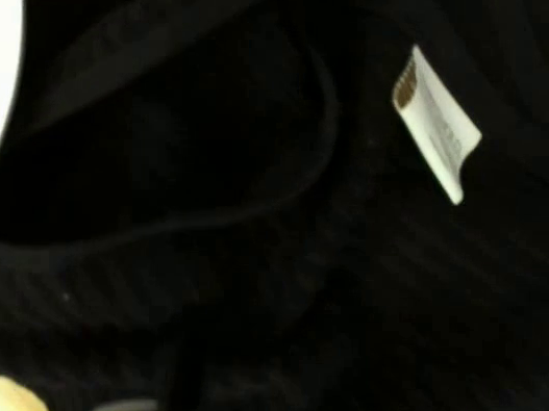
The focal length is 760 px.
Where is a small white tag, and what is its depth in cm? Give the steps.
Position in the image: (442, 128)
Endpoints: (413, 140), (461, 108)
Size in the image = √((461 − 413)² + (140 − 108)²) = 58 px
Actual size ≈ 1.8 cm
Depth = focal length × actual size / size in the image = 760 × 1.8 / 58 = 23.6 cm
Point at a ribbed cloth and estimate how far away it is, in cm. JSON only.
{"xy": [220, 216], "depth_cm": 23.9}
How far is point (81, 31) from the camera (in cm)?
24.5
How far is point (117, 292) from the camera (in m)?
0.238
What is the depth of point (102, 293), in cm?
23.8
